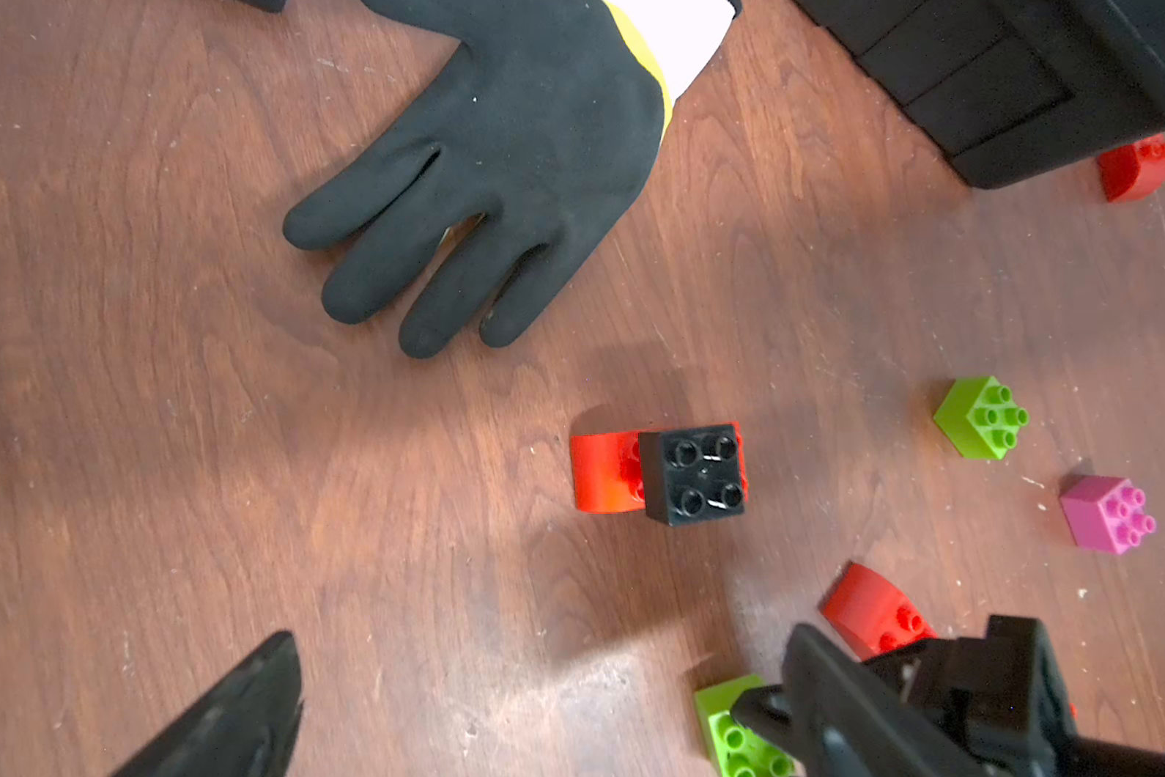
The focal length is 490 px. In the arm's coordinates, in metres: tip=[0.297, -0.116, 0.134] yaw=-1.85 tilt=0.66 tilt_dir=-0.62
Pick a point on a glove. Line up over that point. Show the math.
Glove: at (525, 141)
Going straight down, the gripper lands at: (475, 532)
Offset right in the image: about 0.018 m
Offset up in the image: about 0.162 m
Image right, in the arm's axes = (cos(yaw), sin(yaw)) = (cos(-1.85), sin(-1.85)) = (-0.276, -0.961)
Image up, in the arm's axes = (-sin(yaw), cos(yaw)) = (0.961, -0.276)
Move = offset right * image right + offset up * image up = 0.018 * (-0.276, -0.961) + 0.162 * (0.961, -0.276) = (0.151, -0.062) m
Goal = tip + move = (0.297, -0.116) + (0.151, -0.062) = (0.448, -0.178) m
Distance to move = sqrt(0.151^2 + (-0.062)^2) = 0.163 m
Lined up before the move (within 0.02 m)? 0.163 >= 0.02, so no
